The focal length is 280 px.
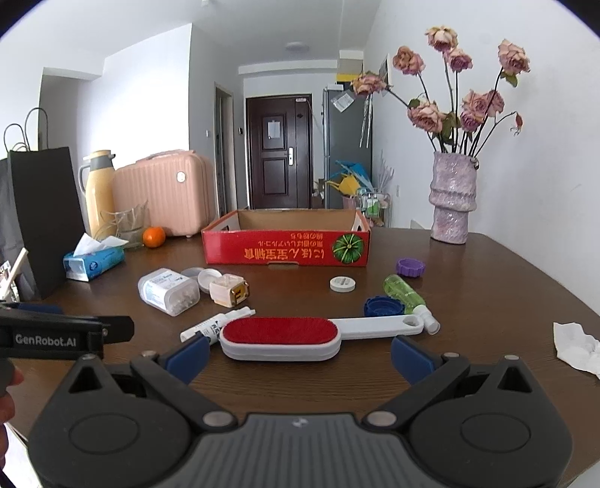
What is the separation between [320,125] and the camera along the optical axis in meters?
4.324

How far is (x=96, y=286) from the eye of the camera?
0.455 m

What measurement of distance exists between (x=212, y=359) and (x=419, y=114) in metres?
0.565

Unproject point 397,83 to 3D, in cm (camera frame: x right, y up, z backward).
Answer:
(71.2, 139.4, -164.6)

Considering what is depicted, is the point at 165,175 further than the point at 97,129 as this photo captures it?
No

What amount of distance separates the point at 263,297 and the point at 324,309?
9.7 cm

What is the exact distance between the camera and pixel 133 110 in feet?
7.842

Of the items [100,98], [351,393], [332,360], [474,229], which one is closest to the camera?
[351,393]

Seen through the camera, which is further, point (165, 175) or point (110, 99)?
point (110, 99)

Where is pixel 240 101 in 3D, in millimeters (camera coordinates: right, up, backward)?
(-1049, 2935, -4119)

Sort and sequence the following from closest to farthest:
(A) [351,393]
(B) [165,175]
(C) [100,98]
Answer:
(A) [351,393] → (B) [165,175] → (C) [100,98]

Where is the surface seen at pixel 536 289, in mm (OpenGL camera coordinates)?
(465, -36, -405)

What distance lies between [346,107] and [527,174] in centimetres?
272.8

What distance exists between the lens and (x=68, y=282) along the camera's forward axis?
0.475 metres

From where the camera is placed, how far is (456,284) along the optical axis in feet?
1.453

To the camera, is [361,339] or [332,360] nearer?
[332,360]

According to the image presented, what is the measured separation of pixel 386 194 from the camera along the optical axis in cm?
213.5

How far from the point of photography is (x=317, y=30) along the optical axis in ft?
8.264

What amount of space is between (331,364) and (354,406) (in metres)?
0.061

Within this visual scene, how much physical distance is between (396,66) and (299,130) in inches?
173.60

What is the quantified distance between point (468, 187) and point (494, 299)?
1.123 ft

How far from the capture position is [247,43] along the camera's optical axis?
9.336ft

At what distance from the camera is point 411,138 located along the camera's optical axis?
61.15 inches
